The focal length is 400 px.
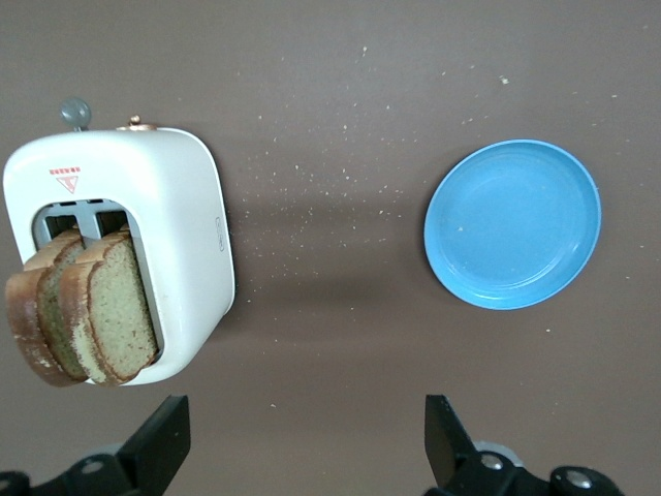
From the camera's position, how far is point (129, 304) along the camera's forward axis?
31.6 centimetres

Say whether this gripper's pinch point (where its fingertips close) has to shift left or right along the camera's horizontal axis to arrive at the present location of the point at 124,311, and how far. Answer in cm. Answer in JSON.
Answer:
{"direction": "left", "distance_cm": 15.2}

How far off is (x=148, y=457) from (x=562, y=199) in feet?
1.566

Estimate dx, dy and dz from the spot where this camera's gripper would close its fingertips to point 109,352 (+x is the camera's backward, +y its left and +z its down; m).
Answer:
(-0.117, 0.148, 0.009)

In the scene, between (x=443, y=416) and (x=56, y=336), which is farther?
(x=56, y=336)

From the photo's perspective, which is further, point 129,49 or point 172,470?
point 129,49

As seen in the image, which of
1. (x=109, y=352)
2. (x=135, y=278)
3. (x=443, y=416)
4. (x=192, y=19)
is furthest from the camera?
(x=192, y=19)

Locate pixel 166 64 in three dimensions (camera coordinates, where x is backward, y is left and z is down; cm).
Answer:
(-42.8, 18.0, -20.2)

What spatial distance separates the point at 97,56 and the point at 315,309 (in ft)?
1.227

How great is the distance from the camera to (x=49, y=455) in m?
0.580

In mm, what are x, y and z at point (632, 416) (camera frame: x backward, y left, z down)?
(-547, -411, 227)

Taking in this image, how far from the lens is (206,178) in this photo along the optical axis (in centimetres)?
41.1

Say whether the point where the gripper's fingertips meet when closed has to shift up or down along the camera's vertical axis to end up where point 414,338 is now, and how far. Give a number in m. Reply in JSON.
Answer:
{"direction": "down", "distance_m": 0.049}

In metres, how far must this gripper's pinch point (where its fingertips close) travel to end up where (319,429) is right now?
0.437

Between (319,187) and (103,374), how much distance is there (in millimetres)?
284

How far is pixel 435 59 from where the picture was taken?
424mm

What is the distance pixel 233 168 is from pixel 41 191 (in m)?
0.195

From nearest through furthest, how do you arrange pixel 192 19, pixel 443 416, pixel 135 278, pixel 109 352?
pixel 443 416
pixel 109 352
pixel 135 278
pixel 192 19

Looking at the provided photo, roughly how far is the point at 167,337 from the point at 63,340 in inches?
2.97

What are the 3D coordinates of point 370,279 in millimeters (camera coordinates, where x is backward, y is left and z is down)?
(-495, -45, 33)

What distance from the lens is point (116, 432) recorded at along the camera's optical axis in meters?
0.567

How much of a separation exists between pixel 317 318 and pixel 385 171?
0.662 ft

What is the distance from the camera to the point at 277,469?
22.91 inches

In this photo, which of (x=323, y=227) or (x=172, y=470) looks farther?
(x=323, y=227)

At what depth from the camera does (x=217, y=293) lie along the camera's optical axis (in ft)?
1.370

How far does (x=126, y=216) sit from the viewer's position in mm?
315

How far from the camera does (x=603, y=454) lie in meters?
0.566
